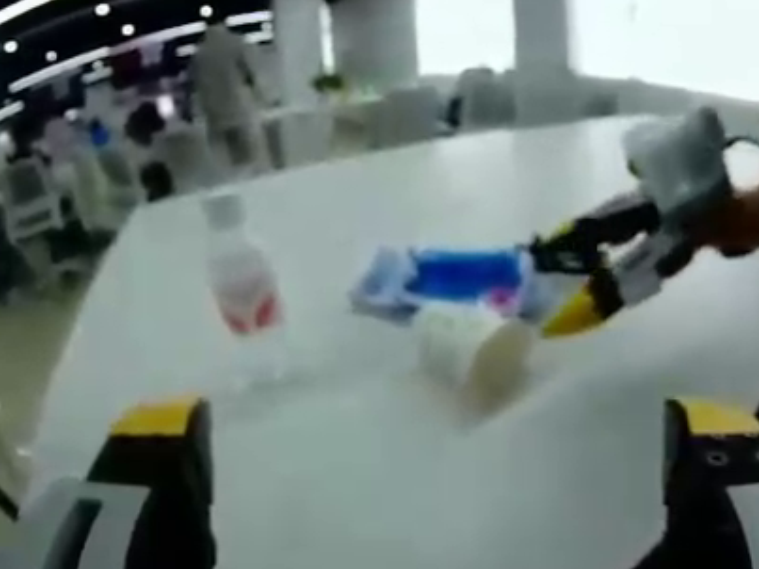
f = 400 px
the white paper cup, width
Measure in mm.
about 95 millimeters

